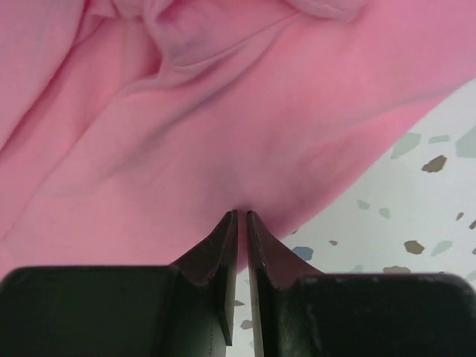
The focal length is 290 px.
[request] Give the distance from the end effector fingertips to the pink cloth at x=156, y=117.
A. 2.5 in
B. 11.3 in
C. 6.8 in
D. 4.1 in
[reply] A
